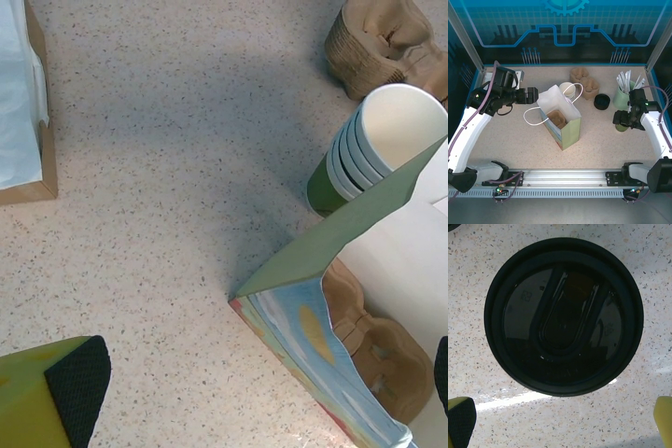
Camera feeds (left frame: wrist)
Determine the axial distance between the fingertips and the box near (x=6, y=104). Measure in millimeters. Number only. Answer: 271
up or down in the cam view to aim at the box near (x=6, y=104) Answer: up
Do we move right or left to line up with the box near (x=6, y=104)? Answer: left
